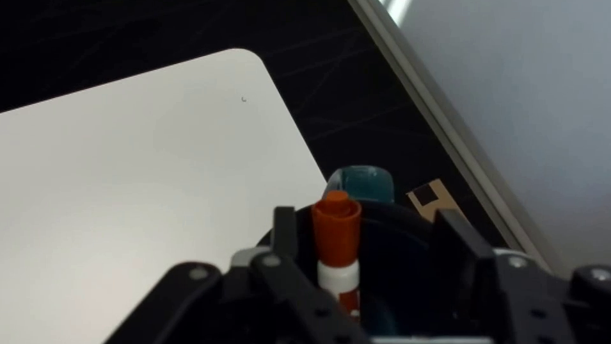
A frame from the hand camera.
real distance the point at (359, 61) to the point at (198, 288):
133.9 cm
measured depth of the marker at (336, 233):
18.3 cm
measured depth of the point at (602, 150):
92.7 cm
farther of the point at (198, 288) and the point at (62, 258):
the point at (62, 258)
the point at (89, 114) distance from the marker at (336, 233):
20.3 cm
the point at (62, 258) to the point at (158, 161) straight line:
8.0 cm
